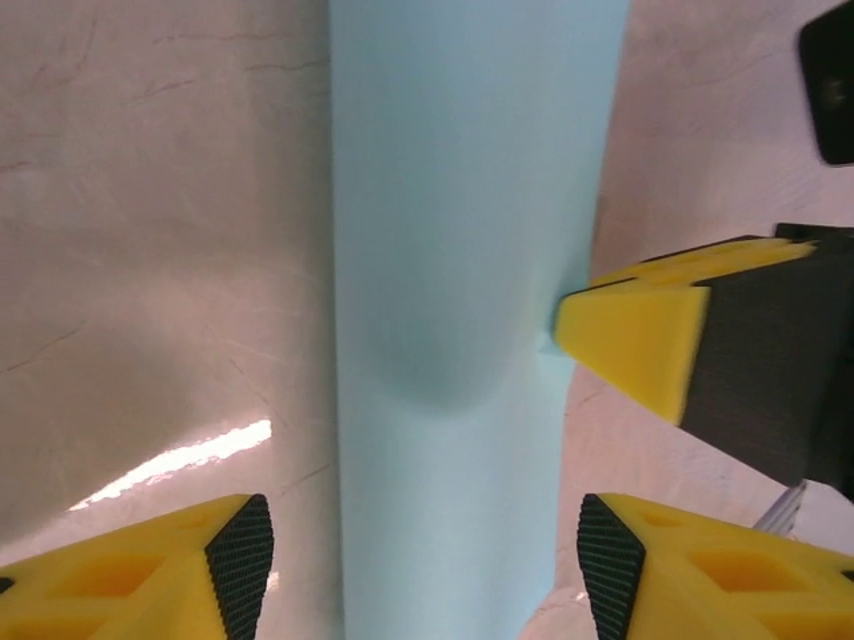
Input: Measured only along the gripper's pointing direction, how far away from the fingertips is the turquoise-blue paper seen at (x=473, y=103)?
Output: Estimated 4.6 centimetres.
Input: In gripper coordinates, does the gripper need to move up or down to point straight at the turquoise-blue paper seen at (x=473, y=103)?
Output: Move up.
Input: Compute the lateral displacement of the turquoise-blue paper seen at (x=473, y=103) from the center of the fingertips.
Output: I'd say 1.0 centimetres to the right.
